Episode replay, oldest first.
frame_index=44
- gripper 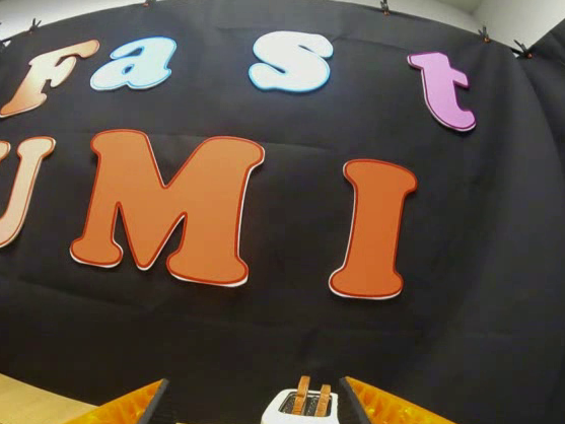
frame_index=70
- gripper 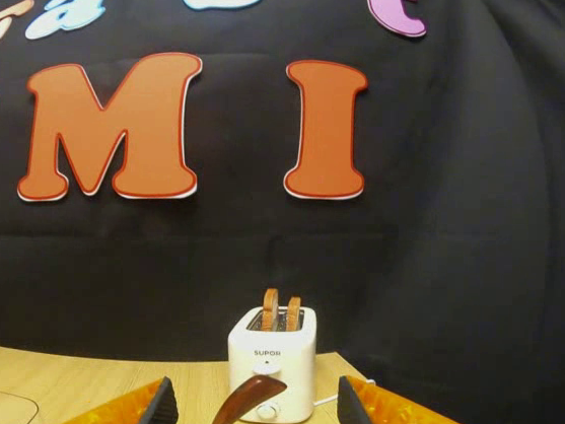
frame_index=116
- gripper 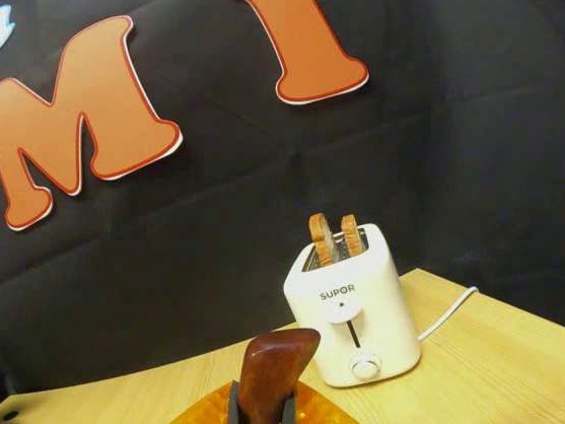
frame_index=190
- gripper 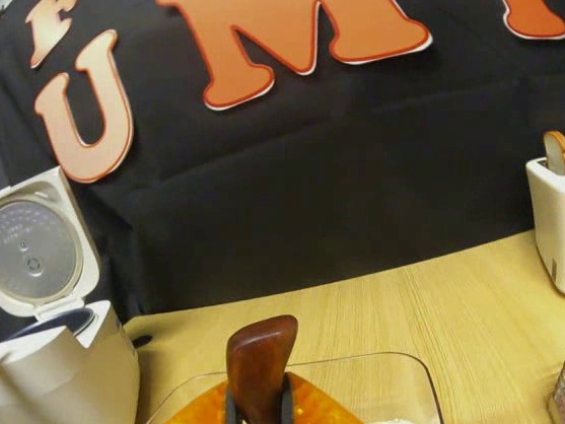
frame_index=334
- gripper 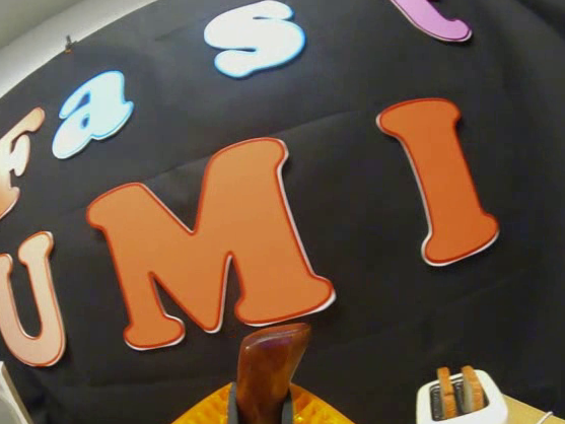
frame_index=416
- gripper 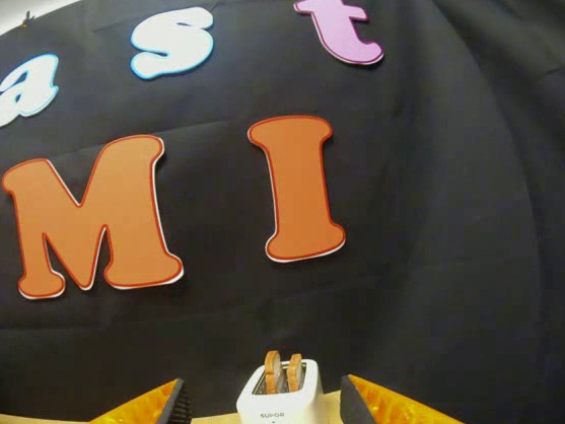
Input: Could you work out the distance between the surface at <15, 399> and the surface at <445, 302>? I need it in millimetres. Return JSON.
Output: {"value_mm": 1019}
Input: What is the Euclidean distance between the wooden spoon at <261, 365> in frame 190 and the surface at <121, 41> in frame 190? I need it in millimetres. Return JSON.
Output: {"value_mm": 635}
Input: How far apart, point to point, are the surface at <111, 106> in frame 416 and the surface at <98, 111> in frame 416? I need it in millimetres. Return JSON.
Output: {"value_mm": 28}
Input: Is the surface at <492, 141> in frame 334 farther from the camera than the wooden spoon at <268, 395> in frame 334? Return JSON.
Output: {"value": true}
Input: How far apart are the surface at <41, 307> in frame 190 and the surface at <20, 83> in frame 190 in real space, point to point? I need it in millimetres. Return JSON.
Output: {"value_mm": 639}
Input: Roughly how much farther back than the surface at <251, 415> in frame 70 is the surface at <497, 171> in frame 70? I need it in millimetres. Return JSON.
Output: {"value_mm": 205}
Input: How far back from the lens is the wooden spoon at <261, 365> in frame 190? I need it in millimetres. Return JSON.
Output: {"value_mm": 99}
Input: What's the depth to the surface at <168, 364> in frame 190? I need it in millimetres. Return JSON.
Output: {"value_mm": 486}
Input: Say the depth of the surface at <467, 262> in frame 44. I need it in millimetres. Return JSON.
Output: {"value_mm": 620}
